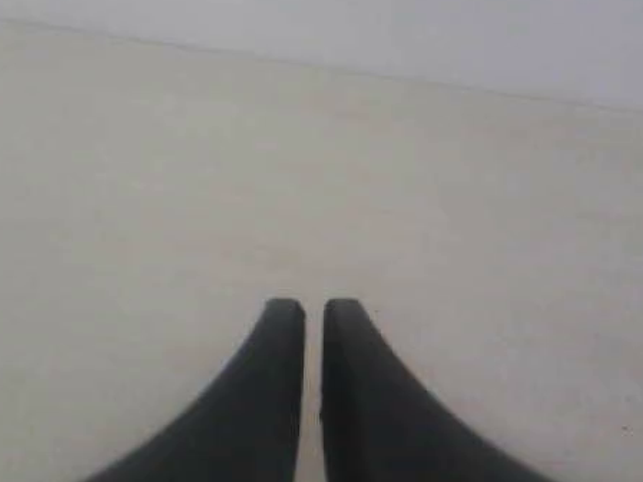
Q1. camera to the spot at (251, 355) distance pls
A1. 9.6 centimeters

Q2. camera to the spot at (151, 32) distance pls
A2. 71.6 centimeters

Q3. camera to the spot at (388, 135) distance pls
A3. 61.4 centimeters

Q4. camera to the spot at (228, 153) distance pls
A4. 56.5 centimeters

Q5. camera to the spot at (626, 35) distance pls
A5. 62.7 centimeters

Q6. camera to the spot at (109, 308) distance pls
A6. 41.5 centimeters

